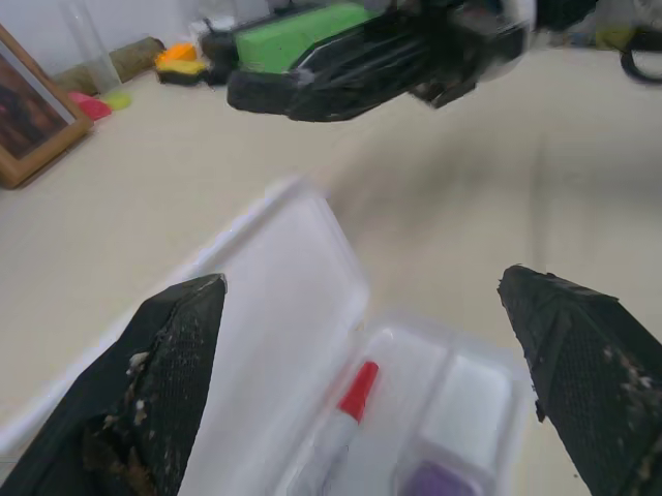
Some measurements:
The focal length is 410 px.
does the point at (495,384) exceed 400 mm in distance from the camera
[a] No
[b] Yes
a
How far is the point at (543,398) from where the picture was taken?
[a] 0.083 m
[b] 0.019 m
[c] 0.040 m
a
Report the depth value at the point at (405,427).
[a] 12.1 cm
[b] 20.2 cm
b
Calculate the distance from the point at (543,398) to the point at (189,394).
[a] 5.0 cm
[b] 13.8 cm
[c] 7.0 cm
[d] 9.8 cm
c
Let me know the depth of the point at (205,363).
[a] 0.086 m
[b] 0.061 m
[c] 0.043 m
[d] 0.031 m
a
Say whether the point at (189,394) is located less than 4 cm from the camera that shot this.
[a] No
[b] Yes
a
